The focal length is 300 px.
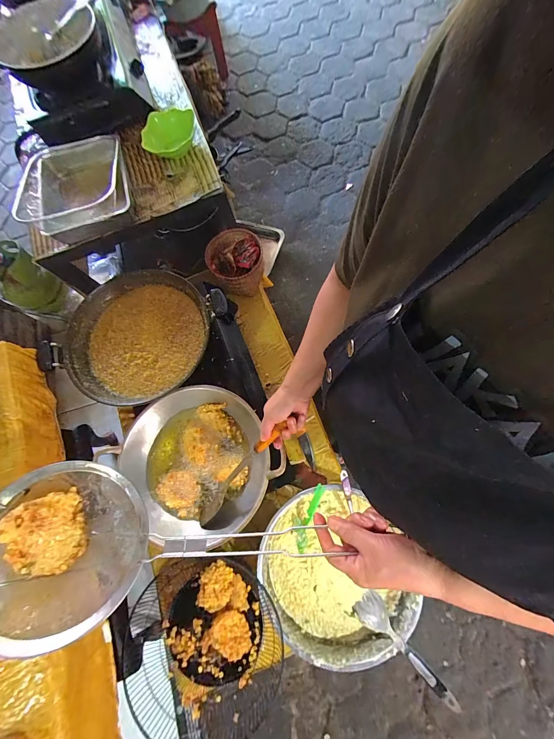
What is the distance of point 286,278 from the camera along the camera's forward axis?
146.0 cm

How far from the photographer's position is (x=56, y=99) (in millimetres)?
882

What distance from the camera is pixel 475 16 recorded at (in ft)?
0.458

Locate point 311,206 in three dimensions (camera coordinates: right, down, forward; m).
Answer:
(0.178, -0.849, 1.569)

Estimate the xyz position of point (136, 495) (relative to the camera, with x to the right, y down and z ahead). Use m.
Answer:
(-0.205, 0.184, 0.442)

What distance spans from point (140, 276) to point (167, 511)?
67.7 centimetres

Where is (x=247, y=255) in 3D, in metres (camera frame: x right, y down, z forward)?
(-0.098, -0.380, 1.011)

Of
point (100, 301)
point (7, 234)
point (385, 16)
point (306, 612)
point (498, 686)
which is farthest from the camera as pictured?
point (385, 16)

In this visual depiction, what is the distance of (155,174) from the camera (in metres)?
0.944

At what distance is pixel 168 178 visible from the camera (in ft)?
3.076

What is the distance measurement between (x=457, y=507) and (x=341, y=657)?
724 mm

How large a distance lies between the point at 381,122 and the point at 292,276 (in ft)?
3.573

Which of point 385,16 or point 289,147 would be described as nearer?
point 289,147

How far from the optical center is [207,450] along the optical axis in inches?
30.78

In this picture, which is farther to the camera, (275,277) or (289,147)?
(289,147)

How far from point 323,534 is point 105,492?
1.098ft

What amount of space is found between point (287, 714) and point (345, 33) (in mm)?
3379

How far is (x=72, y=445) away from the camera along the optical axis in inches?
41.51

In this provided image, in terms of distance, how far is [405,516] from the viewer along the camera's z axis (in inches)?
10.39

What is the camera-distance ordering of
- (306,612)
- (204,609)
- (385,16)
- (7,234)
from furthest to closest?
(385,16)
(7,234)
(306,612)
(204,609)

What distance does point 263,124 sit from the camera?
1.749m

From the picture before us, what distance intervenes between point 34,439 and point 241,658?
0.683m

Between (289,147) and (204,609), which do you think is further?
(289,147)
